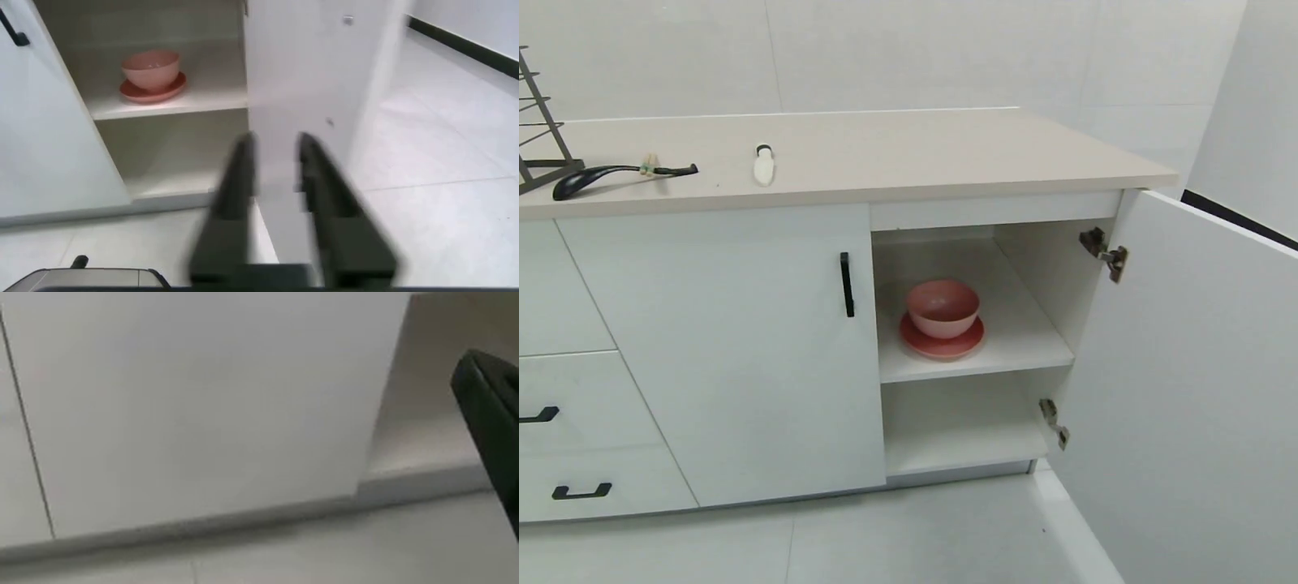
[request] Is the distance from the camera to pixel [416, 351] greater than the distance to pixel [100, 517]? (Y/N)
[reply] Y
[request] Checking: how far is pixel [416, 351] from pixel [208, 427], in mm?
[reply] Roughly 465 millimetres.
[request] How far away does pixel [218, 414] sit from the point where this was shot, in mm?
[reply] Somewhere near 650 millimetres.
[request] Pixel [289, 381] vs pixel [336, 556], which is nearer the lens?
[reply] Should be pixel [289, 381].
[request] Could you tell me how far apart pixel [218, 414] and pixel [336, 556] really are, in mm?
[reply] Roughly 327 millimetres.
